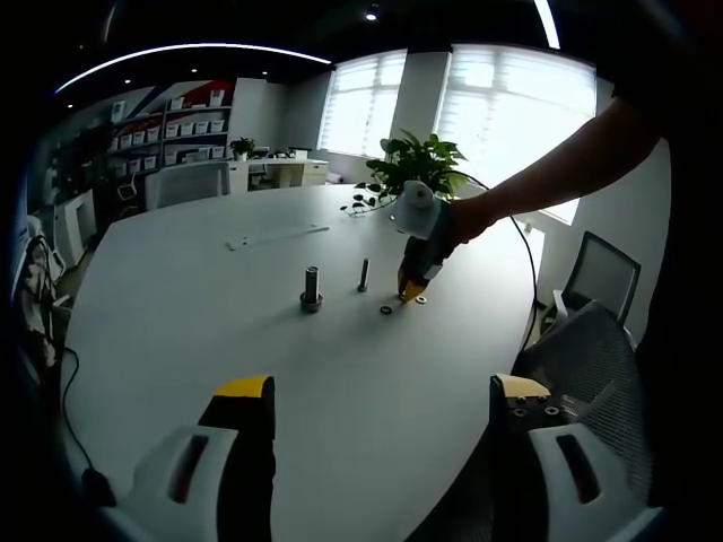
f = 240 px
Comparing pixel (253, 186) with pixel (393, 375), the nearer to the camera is pixel (393, 375).
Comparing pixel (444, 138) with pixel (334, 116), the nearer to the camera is pixel (444, 138).
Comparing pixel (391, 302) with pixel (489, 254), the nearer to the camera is pixel (391, 302).
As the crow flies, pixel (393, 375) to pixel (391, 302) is 16 centimeters.
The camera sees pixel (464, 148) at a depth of 218 centimeters.
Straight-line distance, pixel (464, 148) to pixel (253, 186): 300 centimeters.
